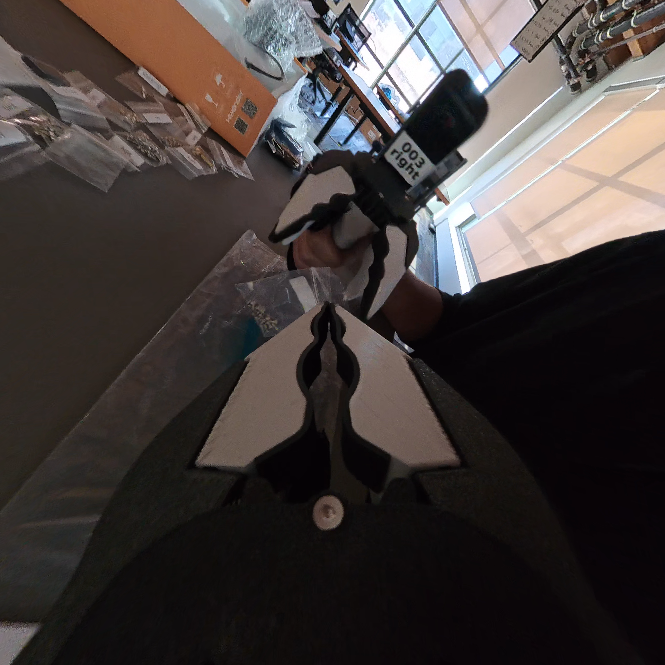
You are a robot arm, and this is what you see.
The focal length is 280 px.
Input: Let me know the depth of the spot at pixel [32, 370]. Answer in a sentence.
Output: Relative to the camera, the spot at pixel [32, 370] sits at a depth of 15.1 centimetres.
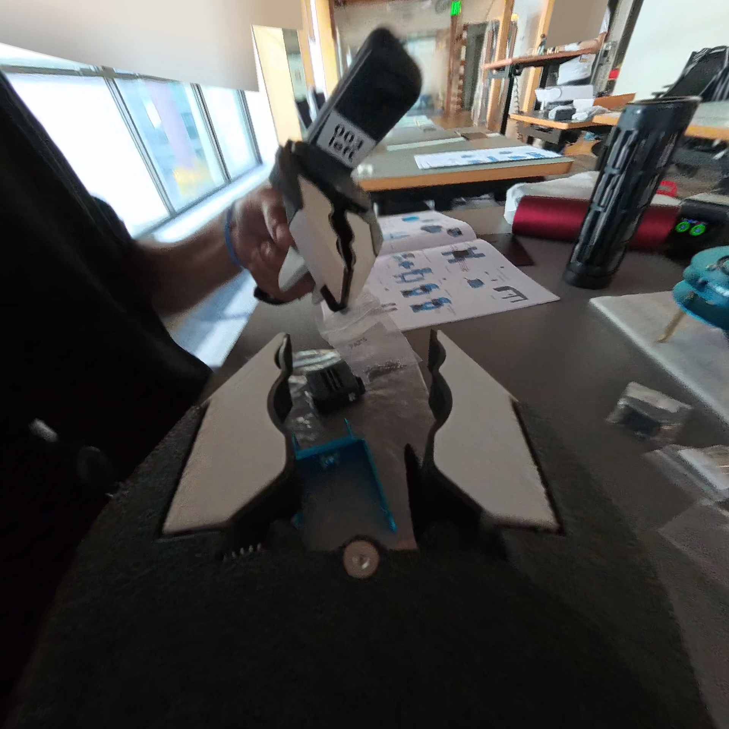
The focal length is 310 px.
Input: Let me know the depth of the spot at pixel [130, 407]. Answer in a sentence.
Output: Relative to the camera, the spot at pixel [130, 407] sits at a depth of 24.9 centimetres.
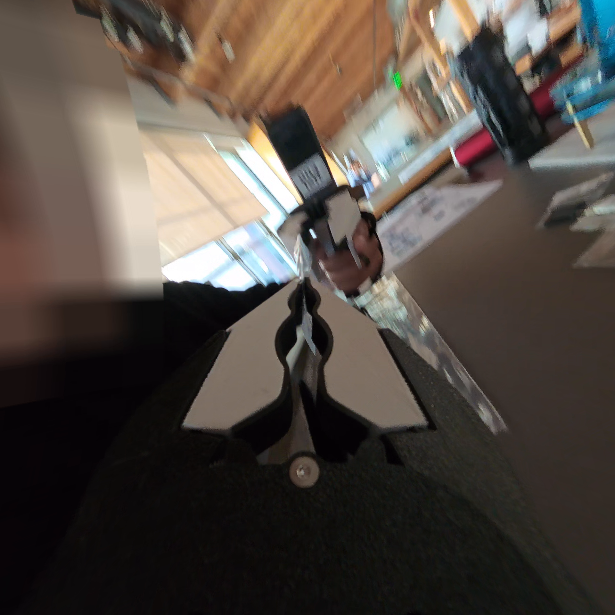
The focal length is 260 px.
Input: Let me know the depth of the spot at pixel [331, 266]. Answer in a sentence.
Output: Relative to the camera, the spot at pixel [331, 266] sits at a depth of 29.6 centimetres.
